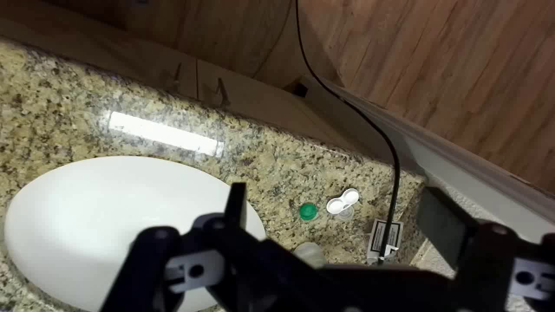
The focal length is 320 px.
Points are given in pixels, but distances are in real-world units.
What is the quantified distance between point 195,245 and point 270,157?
42.1 centimetres

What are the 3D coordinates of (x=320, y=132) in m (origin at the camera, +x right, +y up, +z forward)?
(0.084, 0.048, 0.623)

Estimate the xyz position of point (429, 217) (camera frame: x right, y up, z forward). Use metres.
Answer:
(0.070, -0.028, 0.148)

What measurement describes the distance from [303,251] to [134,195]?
33.0 centimetres

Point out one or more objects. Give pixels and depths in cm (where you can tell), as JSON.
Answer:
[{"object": "white printed packet", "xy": [378, 235], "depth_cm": 65.4}, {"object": "white two-lobed plastic case", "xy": [342, 202], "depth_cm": 60.4}, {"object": "round green cap", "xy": [308, 212], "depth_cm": 59.6}, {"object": "black cord", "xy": [396, 173]}]

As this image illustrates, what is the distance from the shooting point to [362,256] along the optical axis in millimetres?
687

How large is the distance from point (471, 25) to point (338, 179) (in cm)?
133.0

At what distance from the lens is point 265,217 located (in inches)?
22.79

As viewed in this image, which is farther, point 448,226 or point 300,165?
point 300,165

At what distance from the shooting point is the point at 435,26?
4.632ft

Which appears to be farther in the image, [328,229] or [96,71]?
[328,229]

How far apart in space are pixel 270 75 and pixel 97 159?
3.088ft

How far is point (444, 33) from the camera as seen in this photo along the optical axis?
143.7 cm

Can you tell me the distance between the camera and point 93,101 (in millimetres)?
426

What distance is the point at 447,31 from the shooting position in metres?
1.438

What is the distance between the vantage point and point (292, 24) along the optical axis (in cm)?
124.3

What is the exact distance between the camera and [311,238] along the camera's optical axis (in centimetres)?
62.9

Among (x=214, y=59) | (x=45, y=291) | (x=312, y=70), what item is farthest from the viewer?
(x=312, y=70)
